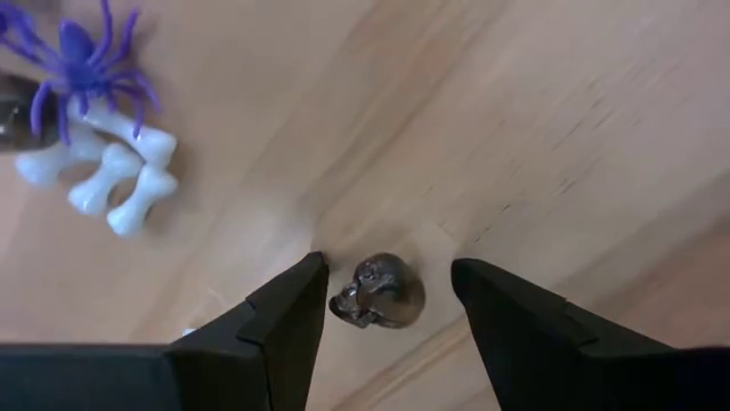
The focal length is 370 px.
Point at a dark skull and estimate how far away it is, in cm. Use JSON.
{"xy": [379, 290], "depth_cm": 10.0}
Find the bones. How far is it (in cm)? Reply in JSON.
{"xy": [108, 171], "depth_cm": 8.9}
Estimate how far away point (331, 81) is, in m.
0.078
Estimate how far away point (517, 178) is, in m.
0.085
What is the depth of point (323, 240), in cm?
9.8
